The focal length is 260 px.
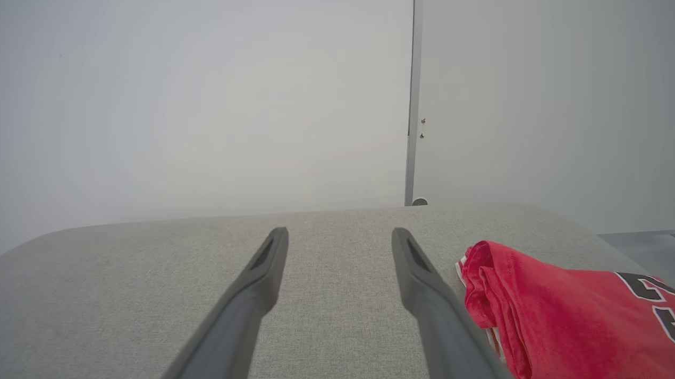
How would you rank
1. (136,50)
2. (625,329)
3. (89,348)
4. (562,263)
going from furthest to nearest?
(136,50) > (562,263) > (89,348) > (625,329)

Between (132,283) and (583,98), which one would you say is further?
(583,98)

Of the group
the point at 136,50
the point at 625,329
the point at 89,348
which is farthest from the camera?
the point at 136,50

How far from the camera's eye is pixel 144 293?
32.0cm

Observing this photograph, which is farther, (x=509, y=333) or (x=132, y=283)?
(x=132, y=283)

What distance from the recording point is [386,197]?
0.707 metres

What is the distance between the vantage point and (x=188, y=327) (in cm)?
27.2

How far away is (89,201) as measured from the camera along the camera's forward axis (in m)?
0.736

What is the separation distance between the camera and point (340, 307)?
0.284m

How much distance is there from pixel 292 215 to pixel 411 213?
0.719ft

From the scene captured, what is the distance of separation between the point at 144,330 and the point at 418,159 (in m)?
0.652

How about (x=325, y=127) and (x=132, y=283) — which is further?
(x=325, y=127)

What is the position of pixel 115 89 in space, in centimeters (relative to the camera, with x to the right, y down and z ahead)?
(-52.3, -23.7, 60.2)

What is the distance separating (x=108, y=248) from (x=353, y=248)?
16.30 inches

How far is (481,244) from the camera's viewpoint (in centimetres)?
27.5

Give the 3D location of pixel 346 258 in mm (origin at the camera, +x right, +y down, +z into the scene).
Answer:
(12, 93, 355)

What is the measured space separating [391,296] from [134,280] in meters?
0.334

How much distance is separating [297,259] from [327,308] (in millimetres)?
91

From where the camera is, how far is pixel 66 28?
53.3cm

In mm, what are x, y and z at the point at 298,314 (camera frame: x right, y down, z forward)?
(-41, 133, 279)

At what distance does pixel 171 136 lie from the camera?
25.59 inches

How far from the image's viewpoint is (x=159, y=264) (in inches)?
14.59

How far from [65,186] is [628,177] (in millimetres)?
1598
